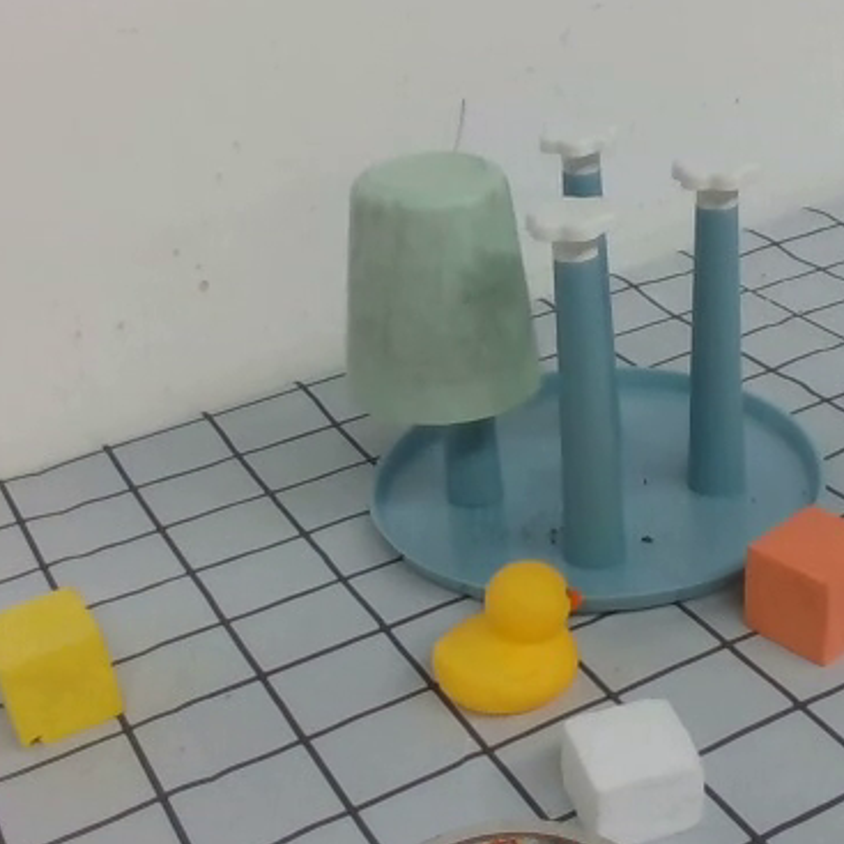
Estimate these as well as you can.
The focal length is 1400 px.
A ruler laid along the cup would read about 105 mm.
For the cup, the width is 71 mm.
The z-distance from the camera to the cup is 530 mm.
